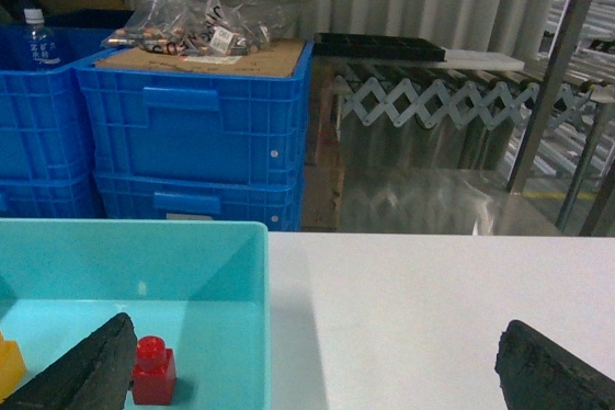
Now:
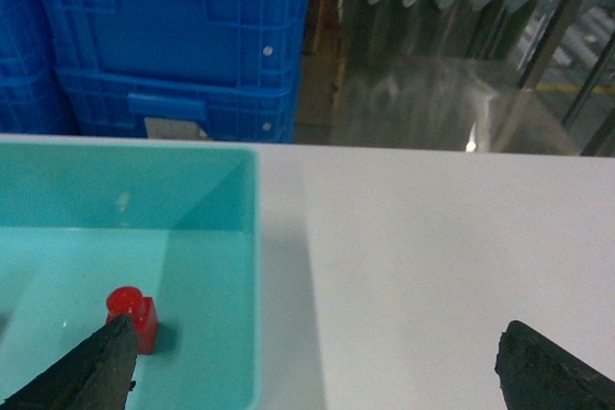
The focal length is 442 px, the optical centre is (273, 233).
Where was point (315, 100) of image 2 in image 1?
[319, 204]
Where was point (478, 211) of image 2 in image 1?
[470, 283]
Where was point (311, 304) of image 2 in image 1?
[318, 362]
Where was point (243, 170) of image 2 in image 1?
[254, 242]
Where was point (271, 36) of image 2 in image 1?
[276, 142]
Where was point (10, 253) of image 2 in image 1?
[43, 321]
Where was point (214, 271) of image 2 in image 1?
[227, 334]
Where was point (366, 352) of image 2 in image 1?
[371, 404]
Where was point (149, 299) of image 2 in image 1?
[170, 351]
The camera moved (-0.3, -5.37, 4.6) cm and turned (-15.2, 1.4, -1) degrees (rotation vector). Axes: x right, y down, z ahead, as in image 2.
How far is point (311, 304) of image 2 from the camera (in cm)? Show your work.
Same point in image 1: (318, 362)
Lens distortion: small
Without the rotation = (318, 362) rotated by (15.2, -1.4, 1) degrees = (304, 242)
Disparity in y = 242 - 304 = -62 px
Pixels from centre = 242 - 233 = 9 px
Depth = (focal length * move down - pixels from centre * move ahead) / disparity = (442 * (-5.37) - 9 * 4.6) / (-62) = (-2373.54 - 41.4) / (-62) = -2414.94 / (-62) = 39.0 cm
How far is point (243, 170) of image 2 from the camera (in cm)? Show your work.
Same point in image 1: (254, 242)
Lens distortion: small
Without the rotation = (254, 242) rotated by (15.2, -1.4, 1) degrees = (243, 122)
Disparity in y = 122 - 170 = -48 px
Pixels from centre = 122 - 233 = -111 px
Depth = (focal length * move down - pixels from centre * move ahead) / disparity = (442 * (-5.37) - (-111) * 4.6) / (-48) = (-2373.54 - (-510.6)) / (-48) = -1862.94 / (-48) = 38.8 cm
